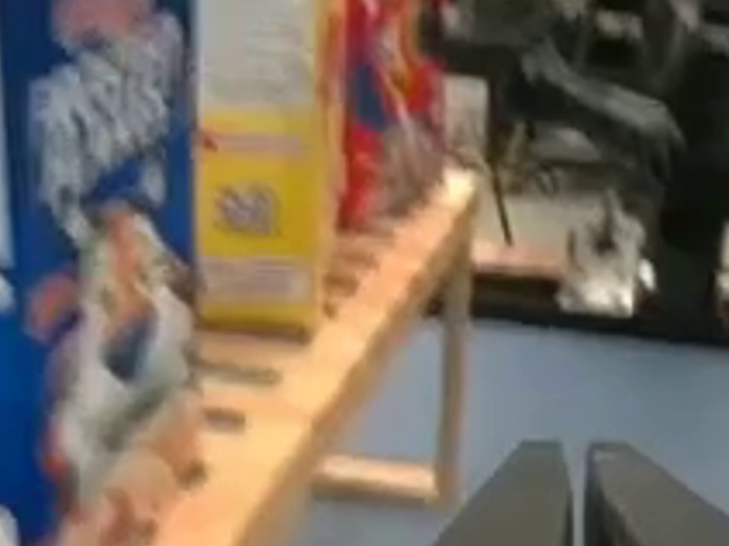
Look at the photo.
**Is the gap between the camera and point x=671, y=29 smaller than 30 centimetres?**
no

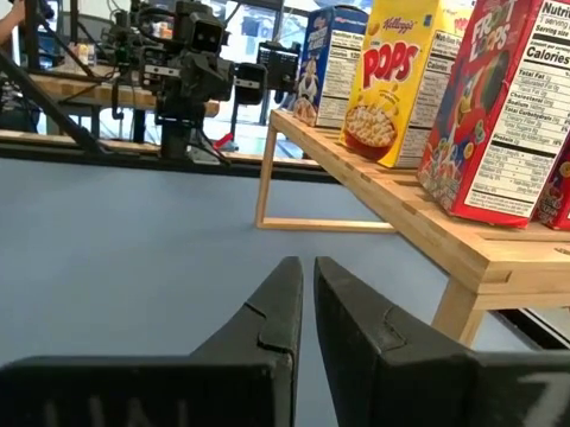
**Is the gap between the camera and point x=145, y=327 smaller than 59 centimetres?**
yes

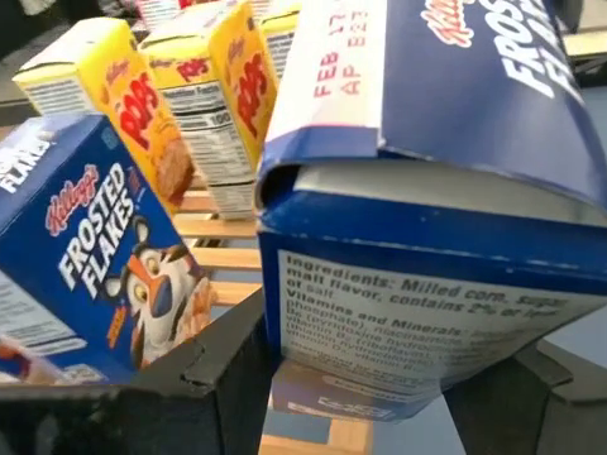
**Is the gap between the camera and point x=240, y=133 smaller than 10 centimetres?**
no

